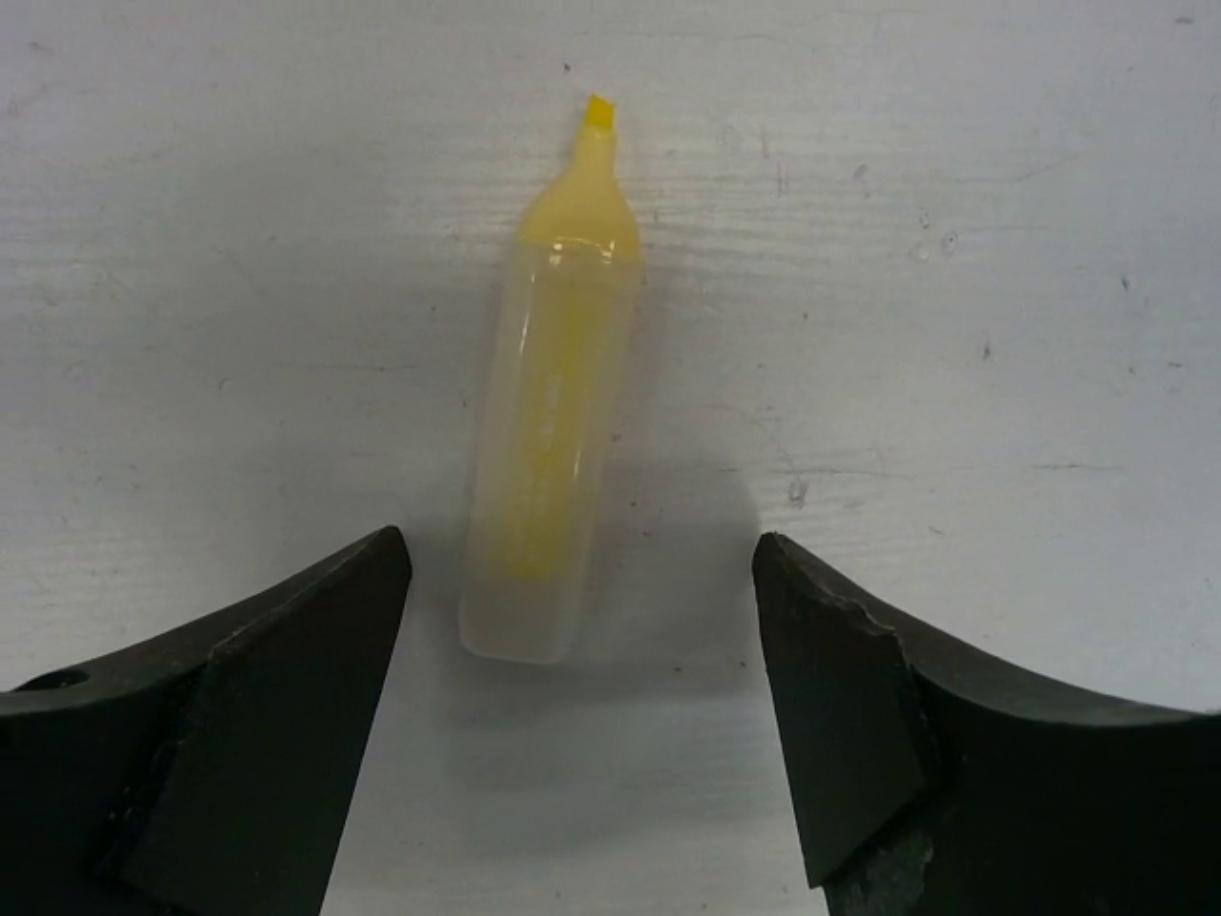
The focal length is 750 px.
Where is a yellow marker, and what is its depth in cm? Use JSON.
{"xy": [575, 271], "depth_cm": 12.8}
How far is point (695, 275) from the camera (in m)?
0.142
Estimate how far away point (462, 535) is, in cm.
15.0
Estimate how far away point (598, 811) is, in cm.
16.5
